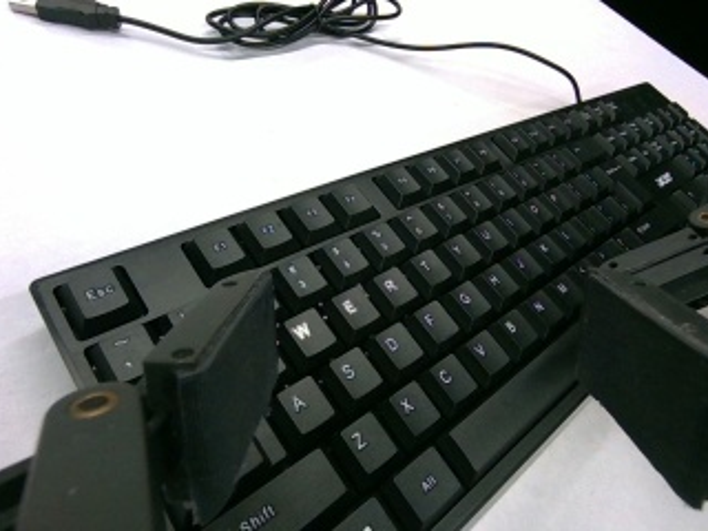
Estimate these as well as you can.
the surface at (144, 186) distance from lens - 194 mm
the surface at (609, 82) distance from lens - 394 mm
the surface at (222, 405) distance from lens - 77 mm
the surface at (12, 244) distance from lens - 165 mm
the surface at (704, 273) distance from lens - 151 mm
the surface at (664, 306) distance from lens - 77 mm
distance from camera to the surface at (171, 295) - 151 mm
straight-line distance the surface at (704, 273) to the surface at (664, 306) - 99 mm
